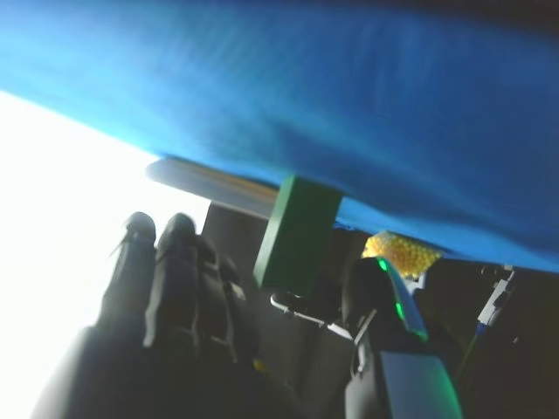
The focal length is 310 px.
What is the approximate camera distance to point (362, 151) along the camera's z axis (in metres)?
0.074

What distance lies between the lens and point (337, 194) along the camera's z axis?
0.148m

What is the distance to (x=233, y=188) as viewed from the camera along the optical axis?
220 millimetres

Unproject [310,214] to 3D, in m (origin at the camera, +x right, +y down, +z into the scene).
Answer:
(0.011, -0.011, 0.146)

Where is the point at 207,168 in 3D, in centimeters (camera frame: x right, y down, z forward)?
(-5.9, -5.1, 22.8)

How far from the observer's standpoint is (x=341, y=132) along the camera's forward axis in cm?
6.6

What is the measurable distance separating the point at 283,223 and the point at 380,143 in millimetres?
83

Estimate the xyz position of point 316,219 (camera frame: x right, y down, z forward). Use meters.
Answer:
(0.014, -0.009, 0.148)

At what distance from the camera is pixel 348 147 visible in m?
0.075

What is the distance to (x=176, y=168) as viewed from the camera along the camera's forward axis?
22.7cm

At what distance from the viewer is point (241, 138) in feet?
0.343

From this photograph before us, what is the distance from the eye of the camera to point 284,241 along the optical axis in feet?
0.475

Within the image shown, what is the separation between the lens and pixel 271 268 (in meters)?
0.145
